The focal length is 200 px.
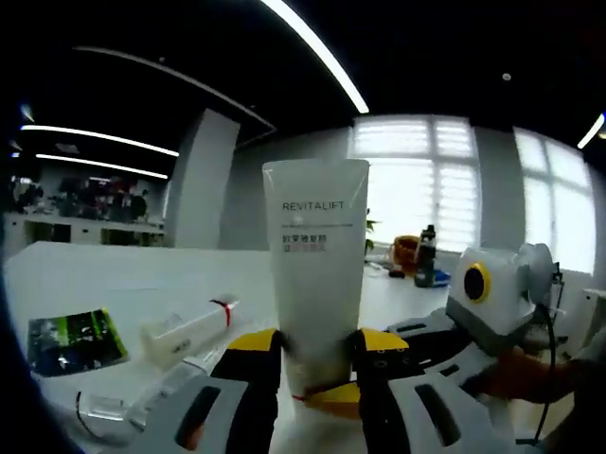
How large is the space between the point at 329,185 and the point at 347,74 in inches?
86.30

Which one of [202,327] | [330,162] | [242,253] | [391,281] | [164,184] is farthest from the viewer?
[164,184]

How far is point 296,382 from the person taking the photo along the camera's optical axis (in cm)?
10.0

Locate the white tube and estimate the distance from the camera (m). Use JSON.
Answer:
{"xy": [315, 274], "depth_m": 0.083}

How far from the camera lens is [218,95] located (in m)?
1.975

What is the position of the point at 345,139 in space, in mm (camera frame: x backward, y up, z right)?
(-2534, 1391, 448)

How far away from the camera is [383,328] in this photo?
0.311 meters

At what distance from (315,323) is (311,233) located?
0.043 metres

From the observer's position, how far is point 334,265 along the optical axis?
82 millimetres

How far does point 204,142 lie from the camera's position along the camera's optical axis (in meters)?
2.278

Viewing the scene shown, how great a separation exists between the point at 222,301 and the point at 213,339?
6.3cm

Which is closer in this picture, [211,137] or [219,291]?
[219,291]

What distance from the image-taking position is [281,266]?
0.280 ft

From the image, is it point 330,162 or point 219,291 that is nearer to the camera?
point 330,162

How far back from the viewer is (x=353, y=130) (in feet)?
8.245

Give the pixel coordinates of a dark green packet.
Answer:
[64, 339]

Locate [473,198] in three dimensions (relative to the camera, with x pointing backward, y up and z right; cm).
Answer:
(-167.9, 45.9, 179.9)

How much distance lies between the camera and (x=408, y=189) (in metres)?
2.105

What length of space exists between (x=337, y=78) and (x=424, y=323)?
2.245m

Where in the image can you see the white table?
(115, 284)
